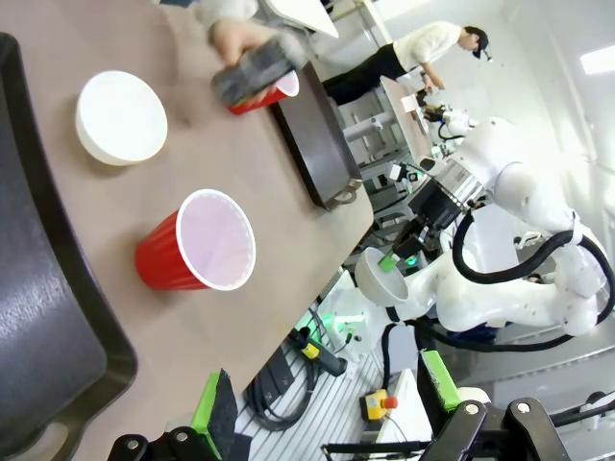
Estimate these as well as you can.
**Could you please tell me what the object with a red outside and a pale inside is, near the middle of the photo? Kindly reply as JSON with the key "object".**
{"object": "cup"}

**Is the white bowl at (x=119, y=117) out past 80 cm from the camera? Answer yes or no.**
No.

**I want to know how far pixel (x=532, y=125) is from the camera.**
305.9 cm.

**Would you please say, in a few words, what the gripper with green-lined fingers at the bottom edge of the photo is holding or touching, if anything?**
Nothing; it's empty.

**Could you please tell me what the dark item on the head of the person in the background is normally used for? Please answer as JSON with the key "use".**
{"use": "covering the head and shading the eyes"}

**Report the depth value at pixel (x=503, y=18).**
266.9 cm.

